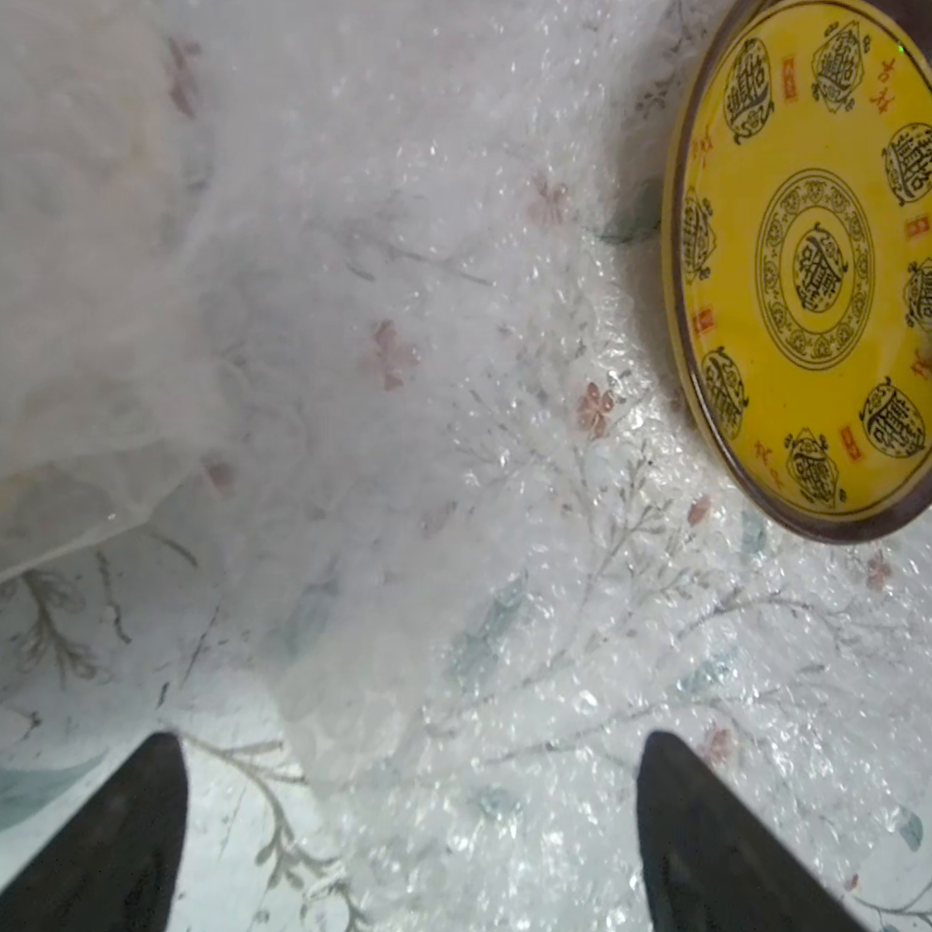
<question>Should a planner that only sees the right half of the picture be able to grasp the yellow plate at (835, 189)?</question>
<answer>yes</answer>
<question>If the camera panned right, would the yellow plate at (835, 189)'s distance from the centre of the view grow?</question>
<answer>no</answer>
